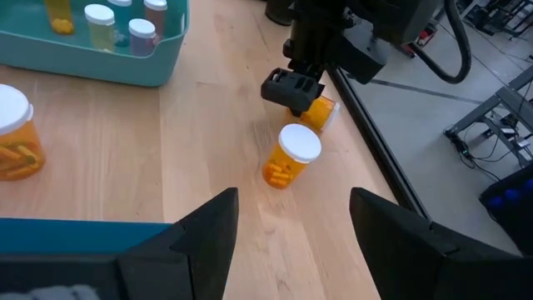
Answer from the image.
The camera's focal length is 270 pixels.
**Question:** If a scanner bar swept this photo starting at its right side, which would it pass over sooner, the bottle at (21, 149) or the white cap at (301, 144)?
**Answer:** The white cap

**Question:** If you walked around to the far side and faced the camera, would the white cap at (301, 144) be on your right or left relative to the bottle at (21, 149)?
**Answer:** Left

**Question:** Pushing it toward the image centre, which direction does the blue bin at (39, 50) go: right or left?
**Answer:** Right

